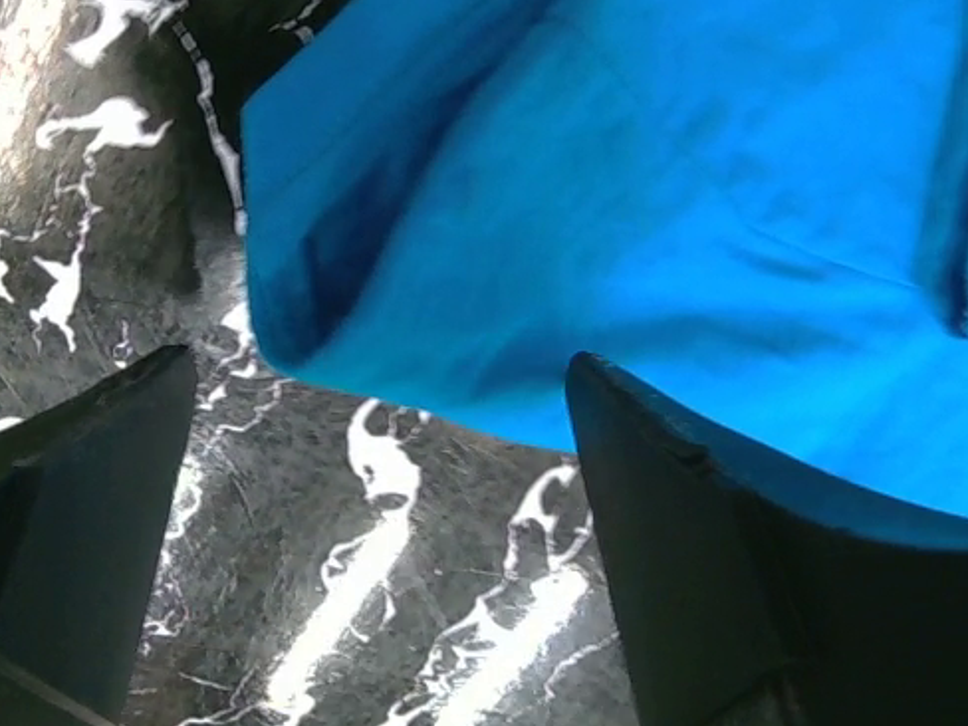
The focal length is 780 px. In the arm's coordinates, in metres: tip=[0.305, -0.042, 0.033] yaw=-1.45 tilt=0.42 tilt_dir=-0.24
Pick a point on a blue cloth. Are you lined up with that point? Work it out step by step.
Blue cloth: pixel (671, 116)
Going straight down, the gripper lands at: (379, 374)
Offset right in the picture ~ 0.059 m
Offset up in the picture ~ 0.045 m
Picture right, in the arm's axes = (cos(yaw), sin(yaw)) = (cos(-1.45), sin(-1.45)) = (0.121, -0.993)
Picture up, in the arm's axes = (-sin(yaw), cos(yaw)) = (0.993, 0.121)
Move = offset right * picture right + offset up * picture up = 0.059 * (0.121, -0.993) + 0.045 * (0.993, 0.121) = (0.052, -0.053) m
Target = tip + move = (0.305, -0.042) + (0.052, -0.053) = (0.357, -0.095) m
Length of the move = sqrt(0.052**2 + (-0.053)**2) = 0.074 m
Lined up (within 0.02 m)? 0.074 >= 0.02, so no
